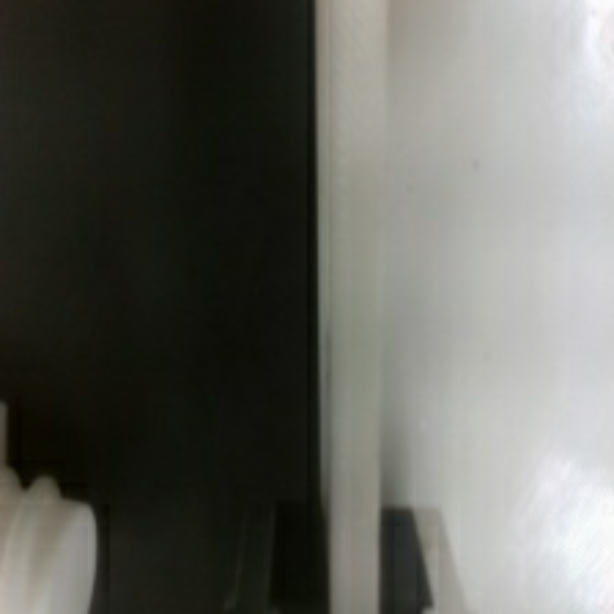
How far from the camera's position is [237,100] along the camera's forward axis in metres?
0.094

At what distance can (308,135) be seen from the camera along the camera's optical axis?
0.100 metres

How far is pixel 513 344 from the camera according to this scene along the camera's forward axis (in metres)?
0.106

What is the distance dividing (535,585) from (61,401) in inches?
4.63

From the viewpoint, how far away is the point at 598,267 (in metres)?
0.103

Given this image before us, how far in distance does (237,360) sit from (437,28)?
2.49 inches

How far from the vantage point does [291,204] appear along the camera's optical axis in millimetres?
96

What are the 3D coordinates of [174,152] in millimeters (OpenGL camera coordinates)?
(-30, 19, -95)

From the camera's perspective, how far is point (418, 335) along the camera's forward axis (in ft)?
0.348

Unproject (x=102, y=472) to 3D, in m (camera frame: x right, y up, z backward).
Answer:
(-0.049, -0.023, -0.103)

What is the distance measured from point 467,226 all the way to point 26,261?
10.2 centimetres

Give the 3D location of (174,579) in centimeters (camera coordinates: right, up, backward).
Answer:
(-3.3, -3.8, -10.5)

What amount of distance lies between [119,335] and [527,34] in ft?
0.334

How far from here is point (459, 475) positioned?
10.8 centimetres

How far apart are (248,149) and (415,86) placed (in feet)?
0.132

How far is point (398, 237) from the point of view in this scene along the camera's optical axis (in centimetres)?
10.4

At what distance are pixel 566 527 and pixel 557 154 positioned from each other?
51 millimetres

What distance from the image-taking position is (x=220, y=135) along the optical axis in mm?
95
